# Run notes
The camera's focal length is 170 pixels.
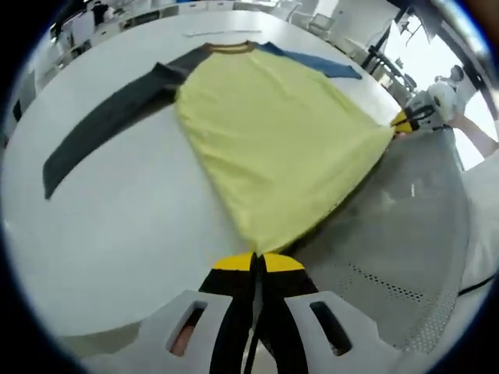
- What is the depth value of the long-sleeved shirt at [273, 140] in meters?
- 0.208 m.
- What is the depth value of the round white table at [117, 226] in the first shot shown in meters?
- 0.125 m.
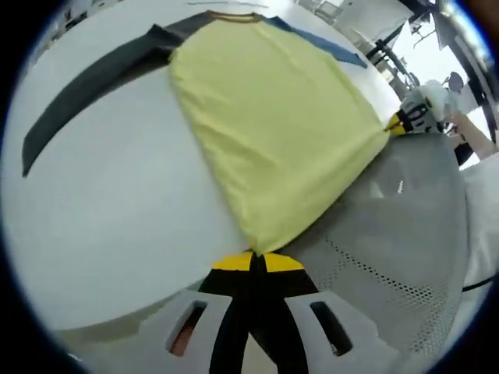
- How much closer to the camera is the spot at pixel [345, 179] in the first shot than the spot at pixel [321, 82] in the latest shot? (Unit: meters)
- 0.041 m.
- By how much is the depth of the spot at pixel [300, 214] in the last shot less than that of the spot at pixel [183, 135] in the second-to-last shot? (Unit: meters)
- 0.033 m.
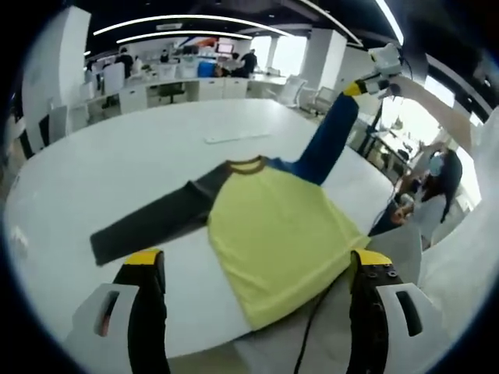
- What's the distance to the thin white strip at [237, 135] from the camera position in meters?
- 0.676 m.
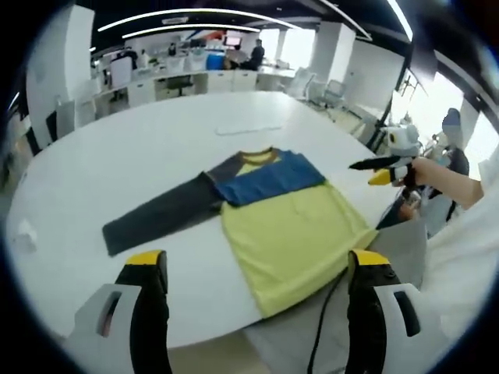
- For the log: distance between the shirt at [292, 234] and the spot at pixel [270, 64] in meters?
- 4.903 m.
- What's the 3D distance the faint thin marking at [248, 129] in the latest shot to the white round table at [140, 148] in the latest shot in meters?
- 0.437 m.
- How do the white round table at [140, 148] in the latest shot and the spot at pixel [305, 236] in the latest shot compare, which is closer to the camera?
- The spot at pixel [305, 236] in the latest shot.
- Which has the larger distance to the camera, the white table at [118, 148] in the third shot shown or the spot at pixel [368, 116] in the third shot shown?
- The spot at pixel [368, 116] in the third shot shown.
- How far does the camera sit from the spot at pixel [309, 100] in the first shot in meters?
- 0.267 m.
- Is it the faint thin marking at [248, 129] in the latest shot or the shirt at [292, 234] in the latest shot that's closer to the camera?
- The shirt.
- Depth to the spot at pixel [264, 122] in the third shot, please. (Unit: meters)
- 0.846 m.
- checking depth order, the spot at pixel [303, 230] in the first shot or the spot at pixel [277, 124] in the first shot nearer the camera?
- The spot at pixel [303, 230] in the first shot.
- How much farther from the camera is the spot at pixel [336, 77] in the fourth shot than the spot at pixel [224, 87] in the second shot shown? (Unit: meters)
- 3.241 m.
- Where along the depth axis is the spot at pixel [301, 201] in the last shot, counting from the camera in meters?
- 0.423 m.
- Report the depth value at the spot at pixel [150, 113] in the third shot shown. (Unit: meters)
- 0.761 m.
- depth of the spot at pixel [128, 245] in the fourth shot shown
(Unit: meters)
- 0.255 m.
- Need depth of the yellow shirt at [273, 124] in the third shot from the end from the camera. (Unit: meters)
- 0.167 m.
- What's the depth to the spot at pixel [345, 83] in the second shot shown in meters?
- 0.260 m.
